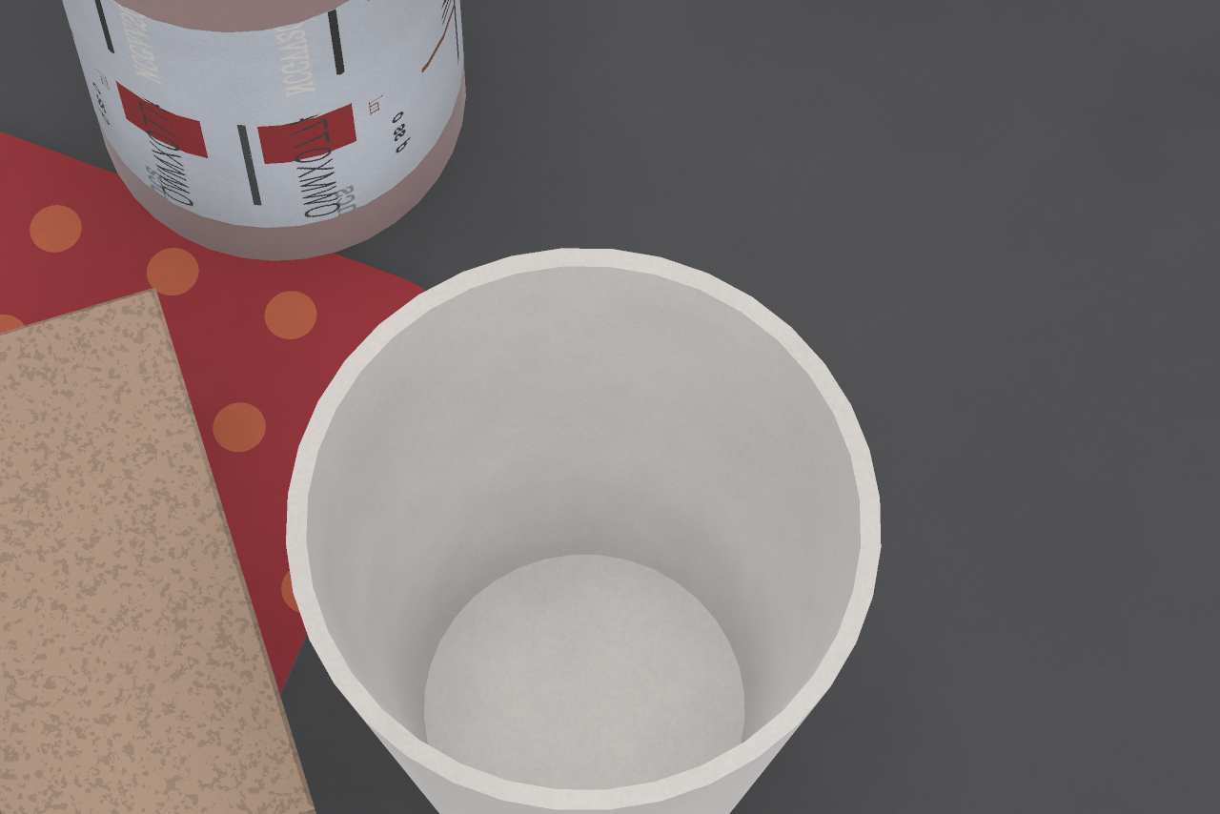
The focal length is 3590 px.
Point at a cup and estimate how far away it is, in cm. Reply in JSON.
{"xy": [583, 536], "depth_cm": 62.4}
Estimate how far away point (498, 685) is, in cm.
62.2
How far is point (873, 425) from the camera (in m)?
0.644
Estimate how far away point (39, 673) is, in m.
0.571
